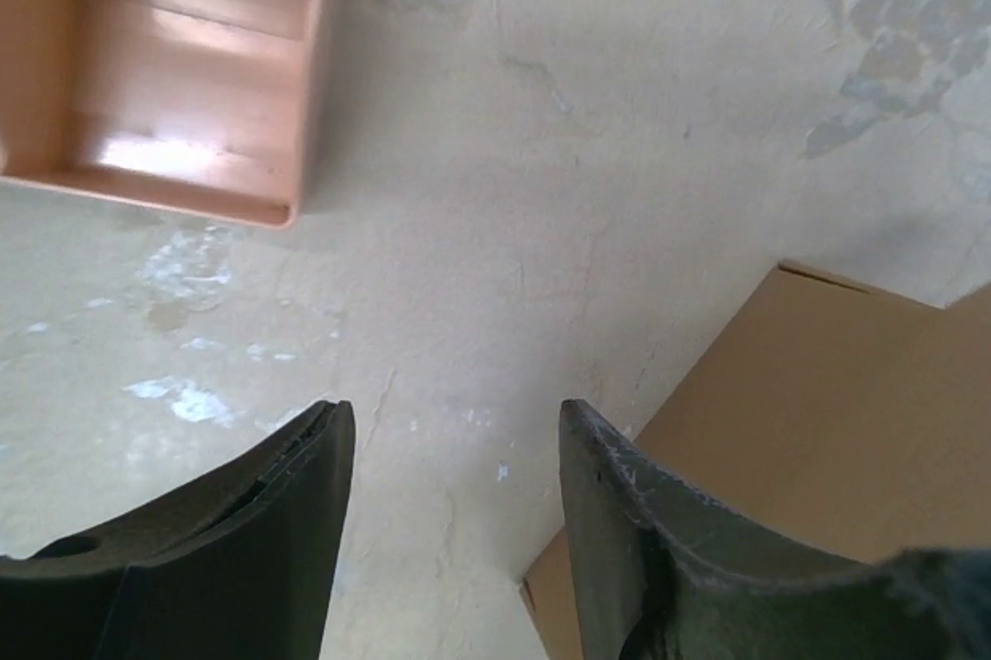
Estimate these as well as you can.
> Is the pixel column number of the organizer located at [42, 55] higher than that of the image's centre column?
A: no
B: yes
A
> Suppose the organizer located at [42, 55] gets flicked horizontally so it crosses the whole picture before leaving. Does it go right or left?
A: right
B: left
A
> Does dragging the cardboard located at [877, 418] rightward take it away from the middle of the image?
A: no
B: yes
B
